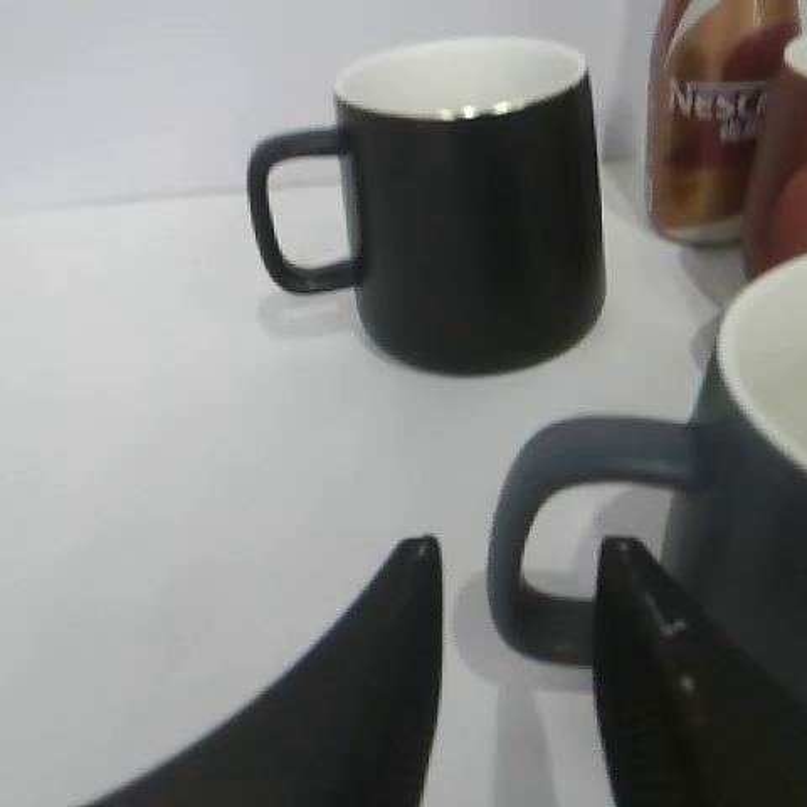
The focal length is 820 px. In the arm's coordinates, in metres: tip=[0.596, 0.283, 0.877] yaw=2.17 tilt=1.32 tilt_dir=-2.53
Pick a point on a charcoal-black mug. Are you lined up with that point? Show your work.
Charcoal-black mug: pixel (461, 138)
Where the gripper would land, going straight down: below the picture
Gap right in the picture ≈ -0.014 m
Gap up in the picture ≈ 0.149 m
Picture right, in the arm's axes = (cos(yaw), sin(yaw)) = (cos(2.17), sin(2.17)) = (-0.564, 0.826)
Picture up, in the arm's axes = (-sin(yaw), cos(yaw)) = (-0.826, -0.564)
Move = gap right × picture right + gap up × picture up = -0.014 × (-0.564, 0.826) + 0.149 × (-0.826, -0.564) = (-0.115, -0.096) m
New position = tip + move = (0.596, 0.283) + (-0.115, -0.096) = (0.481, 0.187) m
Length of the move = √((-0.115)² + (-0.096)²) = 0.150 m
Lined up (within 0.02 m)? 0.150 ≥ 0.02, so no
